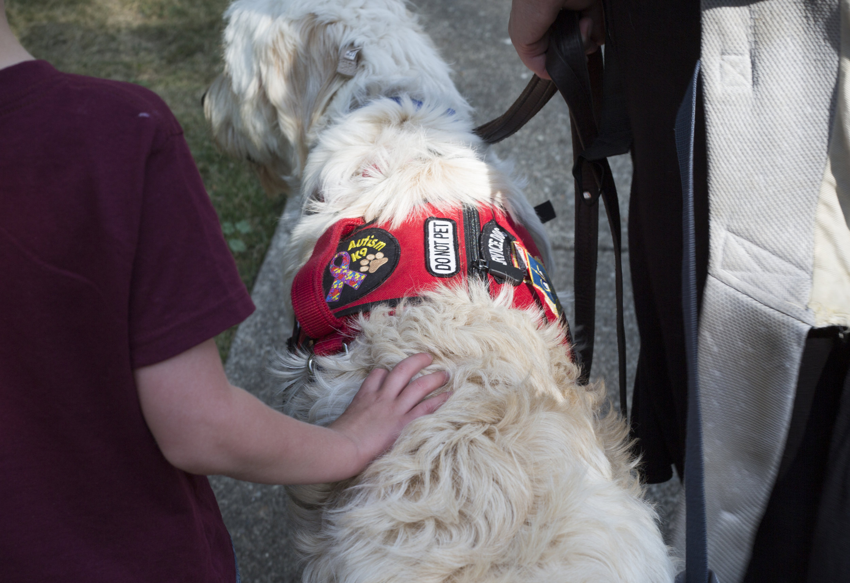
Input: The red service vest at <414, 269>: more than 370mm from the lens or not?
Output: yep
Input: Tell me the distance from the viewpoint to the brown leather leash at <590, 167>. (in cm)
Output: 72.7
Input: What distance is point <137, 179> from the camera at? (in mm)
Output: 402
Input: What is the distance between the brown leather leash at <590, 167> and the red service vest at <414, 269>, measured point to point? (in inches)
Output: 8.1
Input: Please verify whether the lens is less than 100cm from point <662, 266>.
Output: yep
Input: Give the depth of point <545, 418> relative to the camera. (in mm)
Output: 580
